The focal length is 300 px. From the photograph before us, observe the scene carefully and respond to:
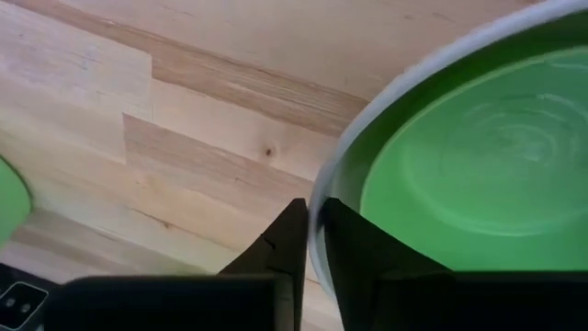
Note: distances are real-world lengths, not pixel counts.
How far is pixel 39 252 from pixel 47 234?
0.045m

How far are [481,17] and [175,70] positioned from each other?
0.464ft

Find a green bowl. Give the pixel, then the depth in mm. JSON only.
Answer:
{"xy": [478, 175], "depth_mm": 138}

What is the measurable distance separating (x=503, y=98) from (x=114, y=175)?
23.6 cm

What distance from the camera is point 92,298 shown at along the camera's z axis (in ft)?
0.110

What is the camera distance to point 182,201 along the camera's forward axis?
0.216 m

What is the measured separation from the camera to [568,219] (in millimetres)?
137

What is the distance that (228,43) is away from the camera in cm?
14.3

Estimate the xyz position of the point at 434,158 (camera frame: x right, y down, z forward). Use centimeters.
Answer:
(6.3, -0.2, 13.3)

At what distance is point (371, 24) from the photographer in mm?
125

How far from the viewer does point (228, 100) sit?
16.1 cm

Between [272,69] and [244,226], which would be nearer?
[272,69]

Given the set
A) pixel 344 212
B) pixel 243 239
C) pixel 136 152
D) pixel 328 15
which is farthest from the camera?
pixel 243 239

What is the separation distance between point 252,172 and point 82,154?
0.128m

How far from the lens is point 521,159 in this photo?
0.429ft

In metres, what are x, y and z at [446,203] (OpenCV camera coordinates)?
(0.074, 0.019, 0.144)

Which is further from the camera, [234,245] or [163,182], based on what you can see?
[234,245]

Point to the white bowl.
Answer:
(386, 101)

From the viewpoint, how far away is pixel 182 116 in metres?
0.173
